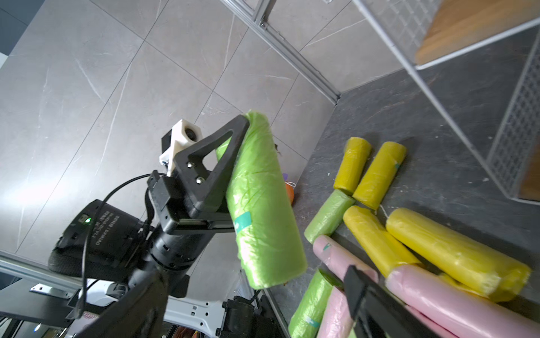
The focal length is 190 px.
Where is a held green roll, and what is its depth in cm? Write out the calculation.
Position in the image: (263, 199)
Endpoints: (228, 207), (286, 191)
Apparent size = √((286 - 228)² + (207 - 191)²) = 60 px
Real size ≈ 4.8 cm
Depth = focal length · real size / apparent size = 190 · 4.8 / 60 = 15.2 cm
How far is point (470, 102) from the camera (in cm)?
34.2
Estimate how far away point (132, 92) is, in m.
0.611
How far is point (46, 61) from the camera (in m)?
0.540
